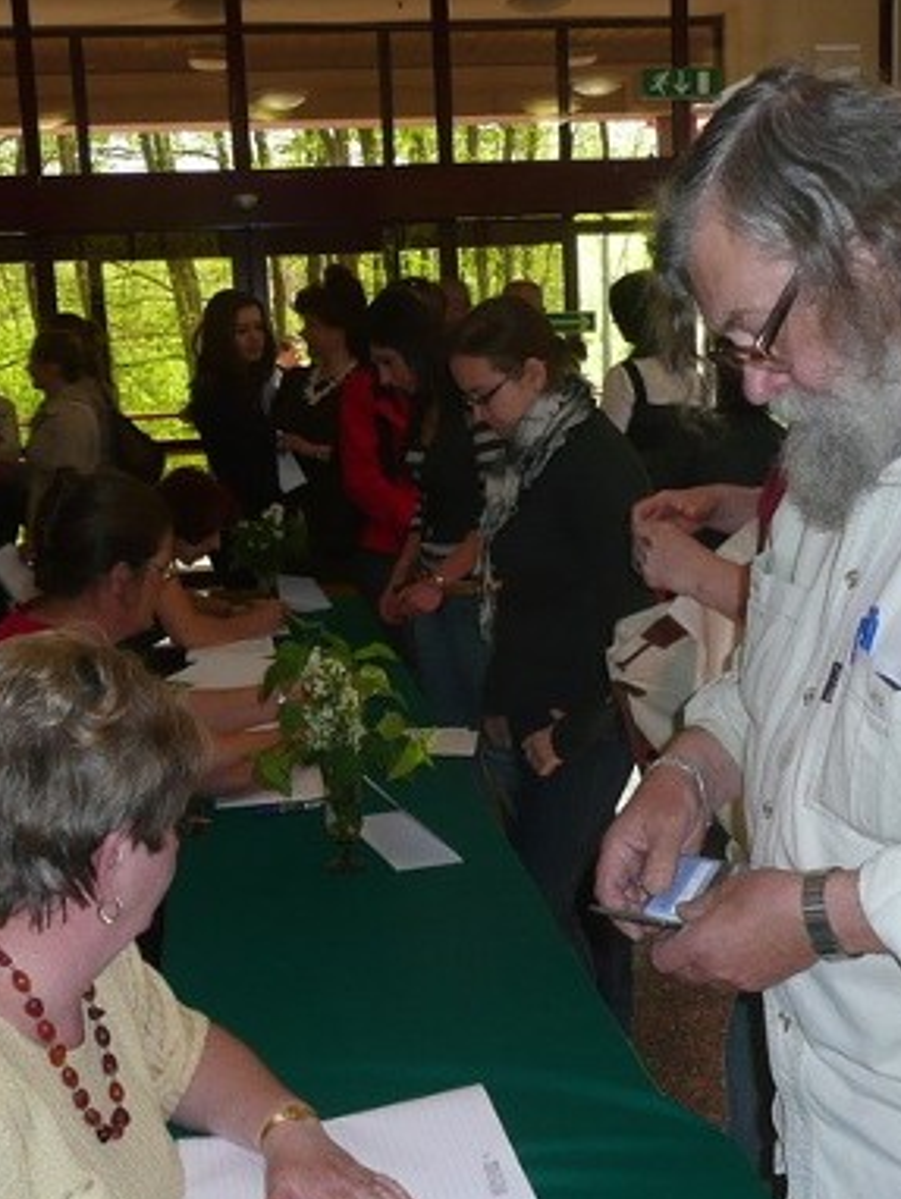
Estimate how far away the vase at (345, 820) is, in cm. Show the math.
Opposite edges: (341, 774), (348, 869)
Actual size ≈ 15.9 cm
Size in the image = √((348 − 341)² + (869 − 774)²) = 95 px
Focal length ≈ 1700 px
Distance = focal length × actual size / size in the image = 1700 × 15.9 / 95 = 284.5 cm
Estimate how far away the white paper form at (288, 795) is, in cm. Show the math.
Opposite edges: (216, 800), (323, 795)
Actual size ≈ 20.6 cm
Size in the image = √((323 − 216)² + (800 − 795)²) = 107 px
Distance = focal length × actual size / size in the image = 1700 × 20.6 / 107 = 327.3 cm
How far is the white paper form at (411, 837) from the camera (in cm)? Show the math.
Opposite edges: (363, 817), (462, 861)
Actual size ≈ 18.5 cm
Size in the image = √((462 − 363)² + (861 − 817)²) = 108 px
Distance = focal length × actual size / size in the image = 1700 × 18.5 / 108 = 291.2 cm
